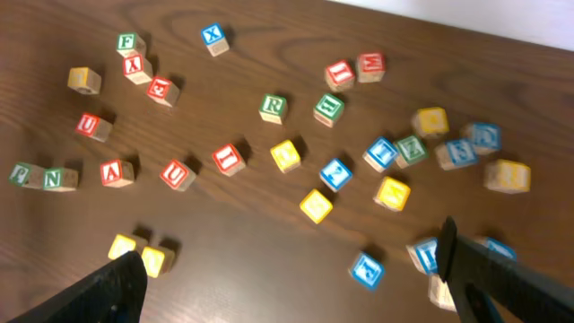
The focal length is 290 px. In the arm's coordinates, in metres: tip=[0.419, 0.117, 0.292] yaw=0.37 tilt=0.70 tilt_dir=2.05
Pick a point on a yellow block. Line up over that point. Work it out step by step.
Yellow block: pixel (283, 152)
Going straight down, the gripper lands at: (306, 247)
Offset right in the picture ≈ -0.027 m
Offset up in the picture ≈ 0.120 m
Picture right, in the arm's axes = (cos(yaw), sin(yaw)) = (cos(0.37), sin(0.37)) = (0.932, 0.362)
Picture up, in the arm's axes = (-sin(yaw), cos(yaw)) = (-0.362, 0.932)
Move = offset right * picture right + offset up * picture up = -0.027 * (0.932, 0.362) + 0.120 * (-0.362, 0.932) = (-0.069, 0.102) m
Goal = tip + move = (0.419, 0.117) + (-0.069, 0.102) = (0.350, 0.219) m
Distance to move = sqrt((-0.069)^2 + 0.102^2) = 0.123 m
Lined up before moving (within 0.02 m)? 0.123 >= 0.02, so no
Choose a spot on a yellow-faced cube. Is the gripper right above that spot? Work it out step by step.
Yellow-faced cube: pixel (316, 205)
Going straight down, the gripper lands at: (306, 247)
Offset right in the picture ≈ 0.013 m
Offset up in the picture ≈ 0.051 m
Picture right, in the arm's axes = (cos(yaw), sin(yaw)) = (cos(0.37), sin(0.37)) = (0.932, 0.362)
Picture up, in the arm's axes = (-sin(yaw), cos(yaw)) = (-0.362, 0.932)
Move = offset right * picture right + offset up * picture up = 0.013 * (0.932, 0.362) + 0.051 * (-0.362, 0.932) = (-0.006, 0.052) m
Goal = tip + move = (0.419, 0.117) + (-0.006, 0.052) = (0.413, 0.169) m
Distance to move = sqrt((-0.006)^2 + 0.052^2) = 0.052 m
Lined up (within 0.02 m)? 0.052 >= 0.02, so no
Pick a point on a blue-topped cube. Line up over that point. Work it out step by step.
Blue-topped cube: pixel (335, 174)
Going straight down, the gripper lands at: (306, 247)
Offset right in the picture ≈ 0.039 m
Offset up in the picture ≈ 0.090 m
Picture right, in the arm's axes = (cos(yaw), sin(yaw)) = (cos(0.37), sin(0.37)) = (0.932, 0.362)
Picture up, in the arm's axes = (-sin(yaw), cos(yaw)) = (-0.362, 0.932)
Move = offset right * picture right + offset up * picture up = 0.039 * (0.932, 0.362) + 0.090 * (-0.362, 0.932) = (0.004, 0.098) m
Goal = tip + move = (0.419, 0.117) + (0.004, 0.098) = (0.423, 0.215) m
Distance to move = sqrt(0.004^2 + 0.098^2) = 0.098 m
Lined up before moving (within 0.02 m)? 0.098 >= 0.02, so no
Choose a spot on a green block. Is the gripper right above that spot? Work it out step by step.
Green block: pixel (411, 148)
Going straight down, the gripper lands at: (306, 247)
Offset right in the picture ≈ 0.134 m
Offset up in the picture ≈ 0.122 m
Picture right, in the arm's axes = (cos(yaw), sin(yaw)) = (cos(0.37), sin(0.37)) = (0.932, 0.362)
Picture up, in the arm's axes = (-sin(yaw), cos(yaw)) = (-0.362, 0.932)
Move = offset right * picture right + offset up * picture up = 0.134 * (0.932, 0.362) + 0.122 * (-0.362, 0.932) = (0.081, 0.162) m
Goal = tip + move = (0.419, 0.117) + (0.081, 0.162) = (0.500, 0.279) m
Distance to move = sqrt(0.081^2 + 0.162^2) = 0.181 m
Lined up (within 0.02 m)? 0.181 >= 0.02, so no
